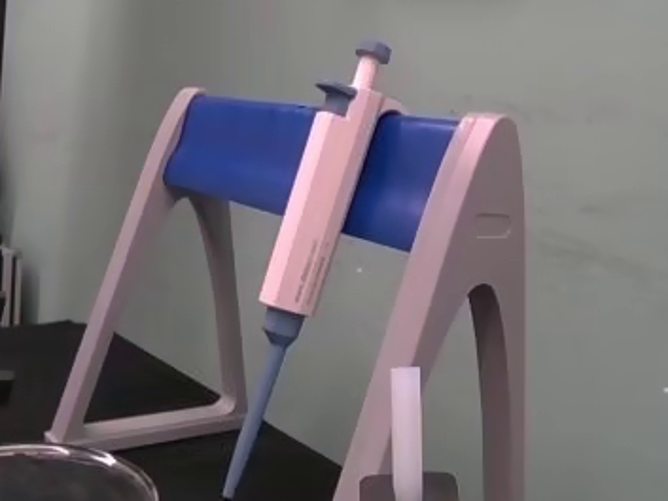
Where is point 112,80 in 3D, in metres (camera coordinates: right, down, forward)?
(-0.413, -0.319, 1.396)

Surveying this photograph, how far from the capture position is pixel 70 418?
1.763 ft

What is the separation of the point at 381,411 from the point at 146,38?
1.123 metres

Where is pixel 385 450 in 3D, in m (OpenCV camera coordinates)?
(0.023, 0.088, 0.329)

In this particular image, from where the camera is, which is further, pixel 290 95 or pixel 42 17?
pixel 42 17

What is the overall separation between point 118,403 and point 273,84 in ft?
1.816

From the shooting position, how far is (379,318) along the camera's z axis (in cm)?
90.8

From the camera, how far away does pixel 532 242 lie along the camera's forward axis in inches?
29.92

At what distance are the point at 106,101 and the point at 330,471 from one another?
41.47 inches

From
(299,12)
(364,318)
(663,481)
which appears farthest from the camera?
(299,12)

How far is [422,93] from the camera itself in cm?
85.7

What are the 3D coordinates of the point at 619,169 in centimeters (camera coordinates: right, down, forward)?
(26.9, -7.7, 68.9)

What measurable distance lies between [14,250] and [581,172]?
1.395 m

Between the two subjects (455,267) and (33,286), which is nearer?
(455,267)

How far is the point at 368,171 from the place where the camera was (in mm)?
387

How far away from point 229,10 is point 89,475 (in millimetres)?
945

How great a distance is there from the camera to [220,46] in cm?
114.2

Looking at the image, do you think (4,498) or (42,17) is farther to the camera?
(42,17)

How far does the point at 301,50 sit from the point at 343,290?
0.332m

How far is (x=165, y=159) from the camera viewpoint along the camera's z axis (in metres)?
0.539

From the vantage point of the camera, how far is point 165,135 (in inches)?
21.30

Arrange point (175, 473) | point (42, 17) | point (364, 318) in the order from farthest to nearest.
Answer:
point (42, 17) → point (364, 318) → point (175, 473)

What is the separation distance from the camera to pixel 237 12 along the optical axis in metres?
1.111
